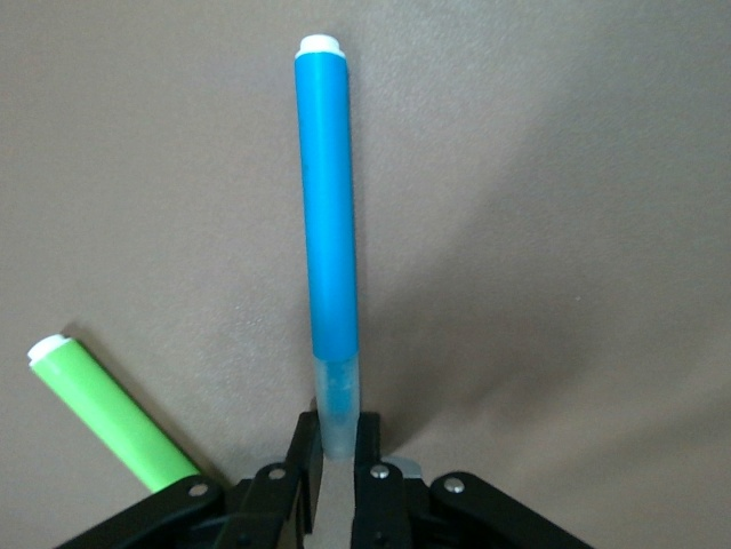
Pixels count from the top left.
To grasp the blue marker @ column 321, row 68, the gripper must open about 1.5 centimeters.
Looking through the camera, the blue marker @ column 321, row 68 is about 12.2 centimeters away.
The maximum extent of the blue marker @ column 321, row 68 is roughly 13.3 centimeters.
